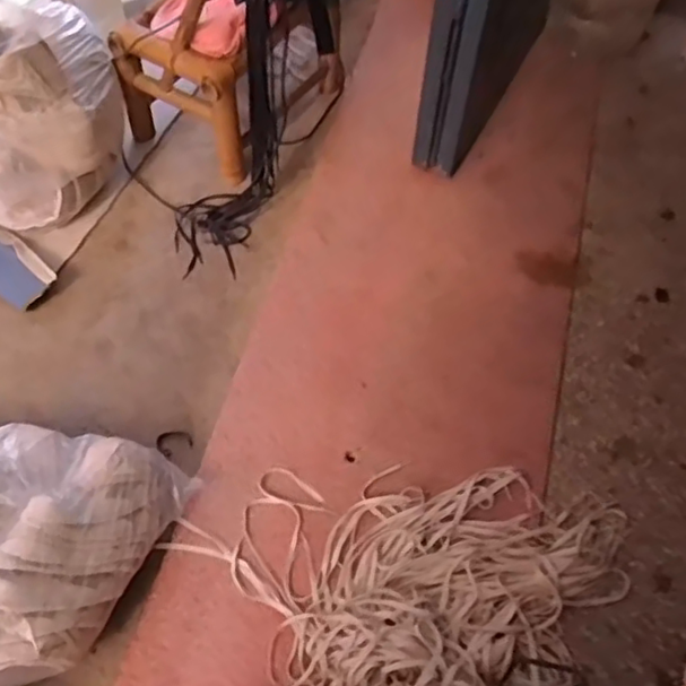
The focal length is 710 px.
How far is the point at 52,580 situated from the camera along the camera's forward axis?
79.9 cm

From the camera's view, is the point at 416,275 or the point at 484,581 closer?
the point at 484,581

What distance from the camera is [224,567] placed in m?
0.96

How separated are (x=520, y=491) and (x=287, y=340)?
1.421 feet

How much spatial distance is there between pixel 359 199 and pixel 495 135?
34.7 cm

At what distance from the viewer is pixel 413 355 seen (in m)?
1.19

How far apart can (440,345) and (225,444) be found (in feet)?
1.29

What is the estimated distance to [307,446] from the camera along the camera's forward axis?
3.575ft

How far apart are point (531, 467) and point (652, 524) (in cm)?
17.8

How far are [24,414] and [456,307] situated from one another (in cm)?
76.1

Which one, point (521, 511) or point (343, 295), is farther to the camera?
point (343, 295)

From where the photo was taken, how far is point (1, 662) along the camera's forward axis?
2.409 feet

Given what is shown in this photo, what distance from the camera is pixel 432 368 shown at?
1178mm

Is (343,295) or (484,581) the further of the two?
(343,295)

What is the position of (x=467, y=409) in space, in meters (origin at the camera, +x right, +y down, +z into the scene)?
(0.192, 0.110, 1.146)

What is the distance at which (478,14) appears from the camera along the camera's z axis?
117.3 centimetres

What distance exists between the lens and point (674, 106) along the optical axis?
1.67m

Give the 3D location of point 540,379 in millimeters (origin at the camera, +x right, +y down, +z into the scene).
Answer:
(310, 64, 1179)

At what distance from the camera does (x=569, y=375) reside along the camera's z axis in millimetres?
1193

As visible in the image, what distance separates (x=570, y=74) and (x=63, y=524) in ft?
4.55

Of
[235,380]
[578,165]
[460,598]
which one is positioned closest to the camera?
[460,598]

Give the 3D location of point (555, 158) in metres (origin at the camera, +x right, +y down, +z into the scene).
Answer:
(0.416, -0.361, 1.535)

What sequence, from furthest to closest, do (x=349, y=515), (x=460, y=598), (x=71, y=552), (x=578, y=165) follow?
1. (x=578, y=165)
2. (x=349, y=515)
3. (x=460, y=598)
4. (x=71, y=552)
